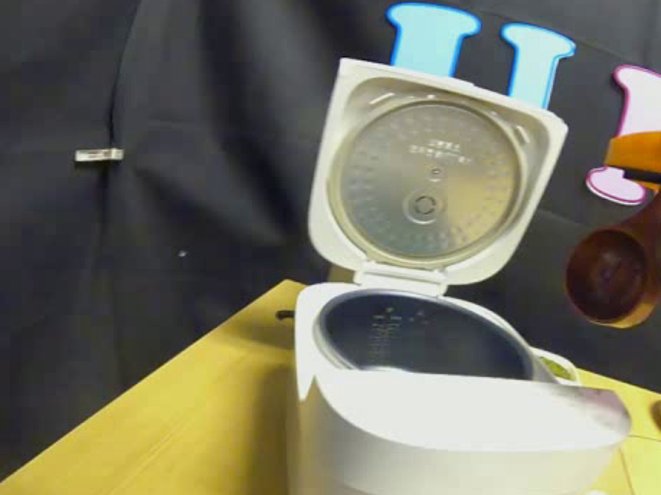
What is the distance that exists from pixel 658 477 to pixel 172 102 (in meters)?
1.077

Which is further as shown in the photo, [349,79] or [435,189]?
[435,189]

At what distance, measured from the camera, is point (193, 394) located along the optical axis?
0.478m

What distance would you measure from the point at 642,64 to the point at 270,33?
688 mm

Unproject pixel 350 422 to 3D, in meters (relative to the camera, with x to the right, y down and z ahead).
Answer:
(0.011, 0.100, 0.217)

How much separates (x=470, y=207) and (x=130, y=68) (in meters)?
0.731

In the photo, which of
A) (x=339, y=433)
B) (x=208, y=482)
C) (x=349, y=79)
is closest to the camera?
(x=339, y=433)

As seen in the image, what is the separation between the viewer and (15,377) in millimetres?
711

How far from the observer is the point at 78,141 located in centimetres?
76.2

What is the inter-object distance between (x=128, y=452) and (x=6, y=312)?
1.724 feet

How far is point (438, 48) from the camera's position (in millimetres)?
754

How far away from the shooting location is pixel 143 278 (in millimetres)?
908

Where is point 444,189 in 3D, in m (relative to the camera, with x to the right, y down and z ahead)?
(0.117, -0.072, 0.467)

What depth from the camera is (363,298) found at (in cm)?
47.1

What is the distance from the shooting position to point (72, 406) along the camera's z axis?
0.858 metres

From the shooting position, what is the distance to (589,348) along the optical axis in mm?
762

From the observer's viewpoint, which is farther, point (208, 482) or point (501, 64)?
point (501, 64)

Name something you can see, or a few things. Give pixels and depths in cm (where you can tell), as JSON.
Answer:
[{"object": "yellow wooden tabletop", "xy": [149, 485], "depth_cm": 32.5}, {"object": "open rice cooker", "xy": [429, 442], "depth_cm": 21.2}, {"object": "wooden spoon", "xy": [617, 266]}, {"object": "raised lid", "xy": [429, 176], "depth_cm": 46.0}]
